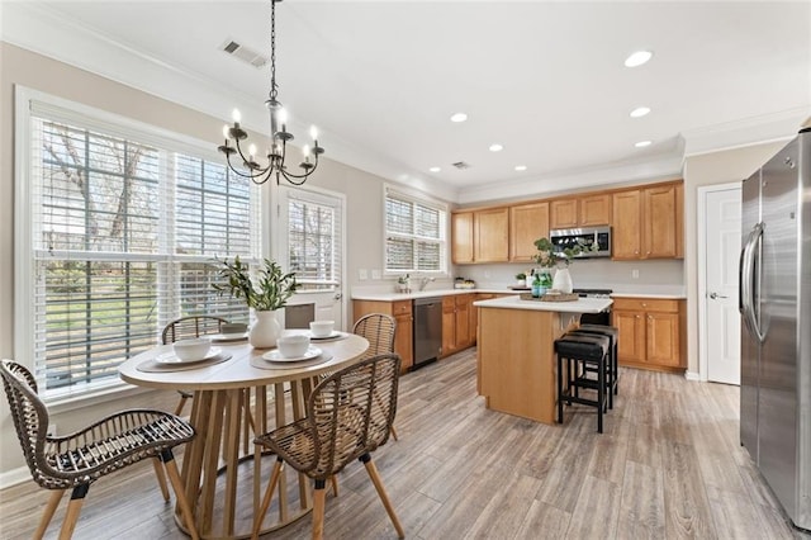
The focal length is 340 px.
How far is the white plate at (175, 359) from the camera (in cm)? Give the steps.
Edge pixels: (155, 358), (222, 353)
True size ≈ 33.0 cm
Size in the image = √((222 - 155)² + (358 - 353)²) = 67 px
Distance = focal length × true size / size in the image = 340 × 33.0 / 67 = 167.5 cm
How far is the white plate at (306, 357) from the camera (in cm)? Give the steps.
Edge pixels: (262, 357), (322, 352)
True size ≈ 29.3 cm
Size in the image = √((322 - 262)² + (357 - 352)²) = 60 px
Distance = focal length × true size / size in the image = 340 × 29.3 / 60 = 166.0 cm
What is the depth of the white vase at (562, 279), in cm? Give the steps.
Edge pixels: (563, 268), (563, 293)
True size ≈ 24.0 cm
Size in the image = 293 - 268 = 25 px
Distance = focal length × true size / size in the image = 340 × 24.0 / 25 = 326.4 cm
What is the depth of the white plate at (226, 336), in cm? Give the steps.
Edge pixels: (209, 338), (248, 336)
True size ≈ 24.7 cm
Size in the image = √((248 - 209)² + (338 - 336)²) = 39 px
Distance = focal length × true size / size in the image = 340 × 24.7 / 39 = 215.3 cm
